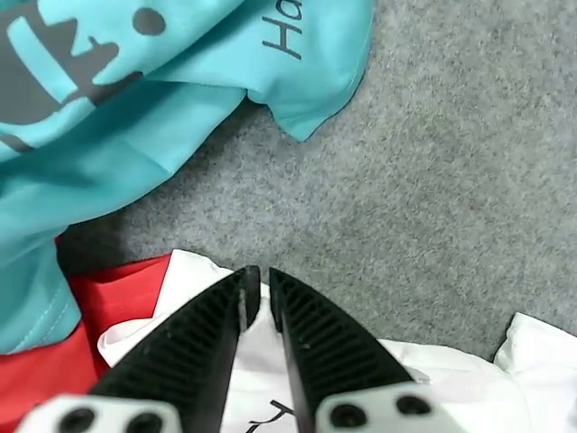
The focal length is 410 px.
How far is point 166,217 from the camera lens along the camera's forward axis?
204 mm

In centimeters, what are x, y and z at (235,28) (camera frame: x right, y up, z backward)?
(-1.6, 6.9, -15.6)

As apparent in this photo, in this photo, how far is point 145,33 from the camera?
133mm

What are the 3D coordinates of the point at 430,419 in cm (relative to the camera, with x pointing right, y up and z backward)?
(2.7, -3.7, -7.2)

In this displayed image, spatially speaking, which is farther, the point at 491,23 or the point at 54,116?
the point at 491,23

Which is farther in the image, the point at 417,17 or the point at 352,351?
the point at 417,17

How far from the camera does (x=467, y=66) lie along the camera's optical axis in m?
0.23

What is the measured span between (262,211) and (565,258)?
0.19m

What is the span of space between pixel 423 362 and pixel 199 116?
0.18m

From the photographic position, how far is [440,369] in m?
0.23

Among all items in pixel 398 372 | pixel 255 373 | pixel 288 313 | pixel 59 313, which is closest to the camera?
pixel 398 372

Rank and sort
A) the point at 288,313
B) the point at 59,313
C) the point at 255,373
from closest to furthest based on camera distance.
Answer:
the point at 288,313 < the point at 59,313 < the point at 255,373

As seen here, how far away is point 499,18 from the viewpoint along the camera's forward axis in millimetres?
231

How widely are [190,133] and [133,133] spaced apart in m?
0.02

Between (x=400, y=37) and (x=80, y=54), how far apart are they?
0.16m

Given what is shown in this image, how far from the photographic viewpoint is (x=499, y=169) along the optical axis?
0.24 metres

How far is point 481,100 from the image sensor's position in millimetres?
232

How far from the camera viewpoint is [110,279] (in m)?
0.19

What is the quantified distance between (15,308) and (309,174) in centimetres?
14.2

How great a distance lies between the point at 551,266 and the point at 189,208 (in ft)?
0.70

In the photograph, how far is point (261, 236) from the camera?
0.701 ft

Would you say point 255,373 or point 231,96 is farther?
point 255,373

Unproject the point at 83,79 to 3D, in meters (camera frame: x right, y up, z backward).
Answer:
(-0.061, 0.041, -0.129)
